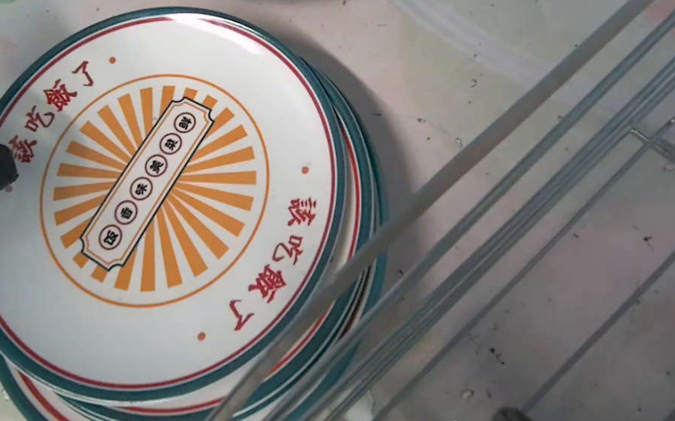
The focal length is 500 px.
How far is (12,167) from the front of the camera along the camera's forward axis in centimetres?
20.3

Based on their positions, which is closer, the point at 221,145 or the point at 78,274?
the point at 78,274

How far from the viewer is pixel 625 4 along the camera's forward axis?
0.936 feet

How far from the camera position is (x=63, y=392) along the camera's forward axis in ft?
0.637

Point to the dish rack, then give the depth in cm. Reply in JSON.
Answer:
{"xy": [671, 149], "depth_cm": 26.7}

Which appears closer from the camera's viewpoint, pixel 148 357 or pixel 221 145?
pixel 148 357

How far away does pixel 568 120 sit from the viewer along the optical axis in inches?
10.79

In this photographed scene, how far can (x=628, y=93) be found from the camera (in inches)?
10.93

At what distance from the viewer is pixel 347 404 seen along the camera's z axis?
23.2cm

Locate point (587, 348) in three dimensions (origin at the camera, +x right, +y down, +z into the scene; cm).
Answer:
(9.8, 5.1, 24.1)

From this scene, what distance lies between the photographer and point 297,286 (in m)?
0.215

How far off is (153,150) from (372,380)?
0.466ft

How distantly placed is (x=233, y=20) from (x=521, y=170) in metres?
0.158

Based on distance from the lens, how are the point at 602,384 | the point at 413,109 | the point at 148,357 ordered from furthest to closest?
the point at 413,109 > the point at 602,384 > the point at 148,357

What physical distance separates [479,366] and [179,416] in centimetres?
12.7

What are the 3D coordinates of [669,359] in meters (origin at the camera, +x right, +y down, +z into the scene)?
(0.127, 0.053, 0.239)

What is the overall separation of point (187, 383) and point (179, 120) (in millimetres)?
118

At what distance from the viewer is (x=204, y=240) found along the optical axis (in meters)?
0.226
